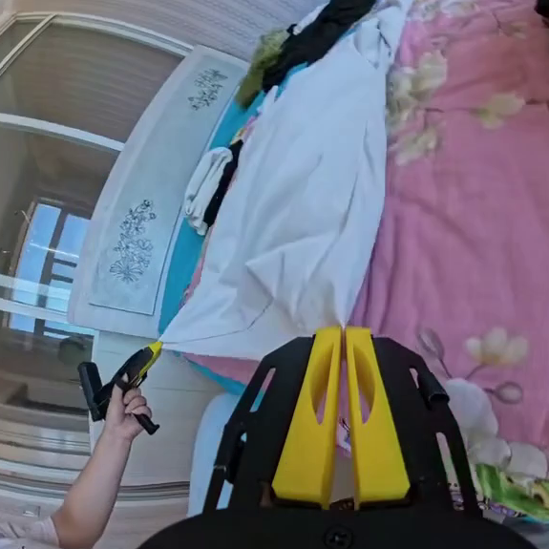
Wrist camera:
1. Distance of the point at <441, 303> from the lens?
Maybe 163 mm.
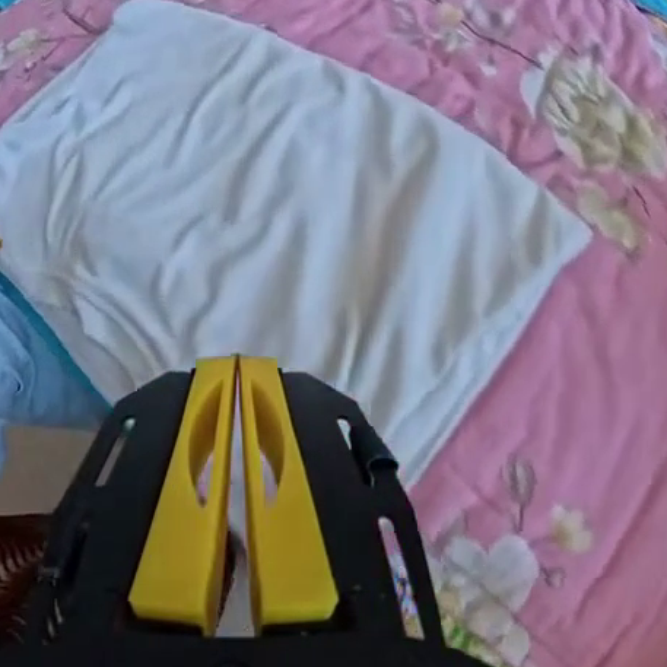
2. Distance of the point at <334, 266> from the lens?
Maybe 246 mm.
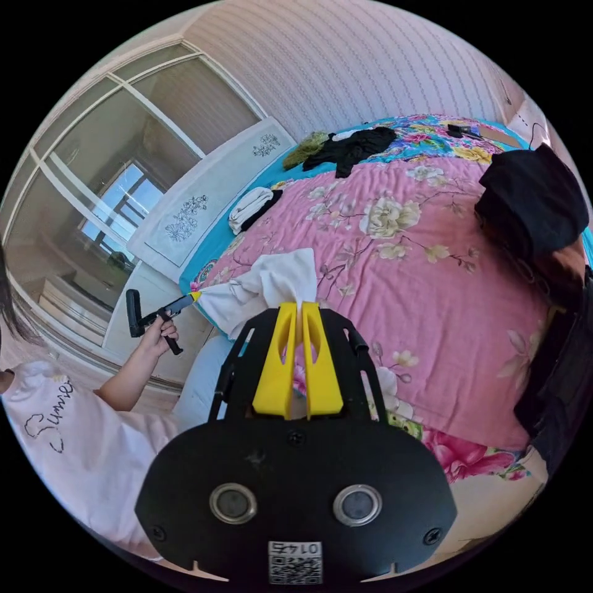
3. Distance of the point at <254, 396> from the lens?
Maybe 62 mm.
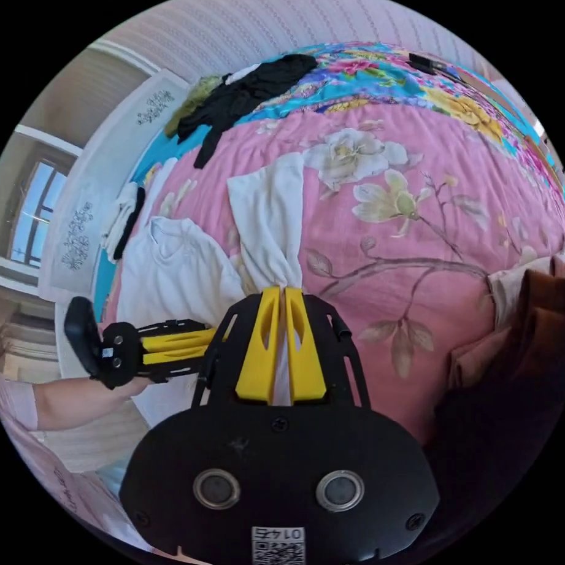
4. Distance of the point at <399, 418> from the lens?
Maybe 98 mm.
